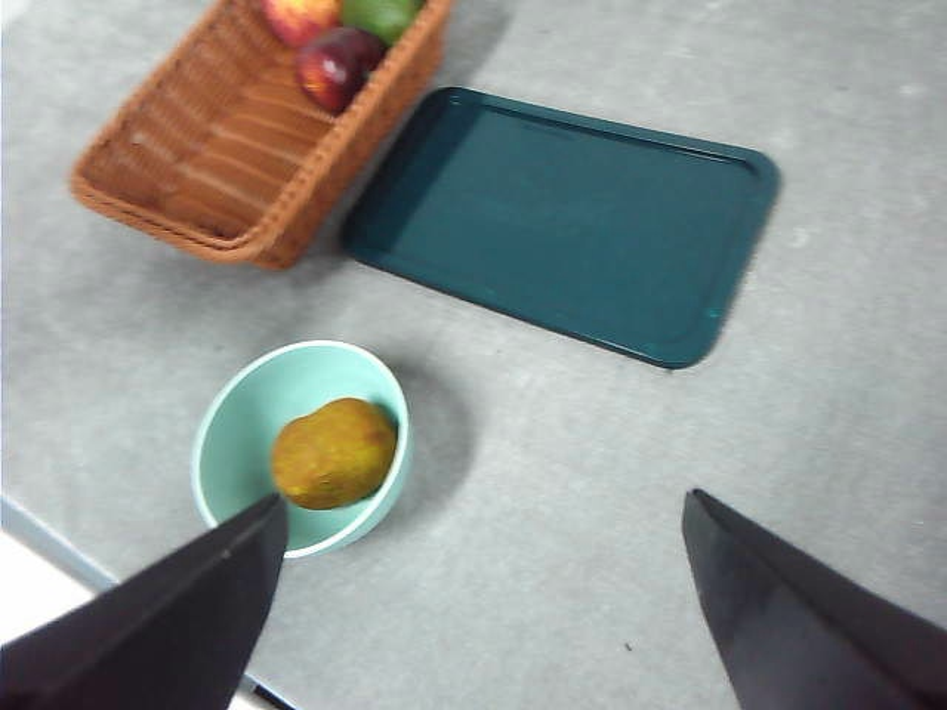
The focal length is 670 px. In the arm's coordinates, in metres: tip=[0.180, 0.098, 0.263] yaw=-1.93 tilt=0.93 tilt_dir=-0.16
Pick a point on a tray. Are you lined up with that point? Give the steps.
Tray: at (570, 215)
Going straight down, the gripper lands at: (608, 658)
Error right in the picture ≈ 0.000 m
Error up in the picture ≈ 0.267 m
Picture right, in the arm's axes = (cos(yaw), sin(yaw)) = (cos(-1.93), sin(-1.93)) = (-0.352, -0.936)
Picture up, in the arm's axes = (-sin(yaw), cos(yaw)) = (0.936, -0.352)
Move = error right × picture right + error up × picture up = 0.000 × (-0.352, -0.936) + 0.267 × (0.936, -0.352) = (0.250, -0.094) m
New position = tip + move = (0.180, 0.098) + (0.250, -0.094) = (0.430, 0.004) m
Distance to move = √(0.250² + (-0.094)²) = 0.267 m
Lined up (within 0.02 m)? 0.267 ≥ 0.02, so no
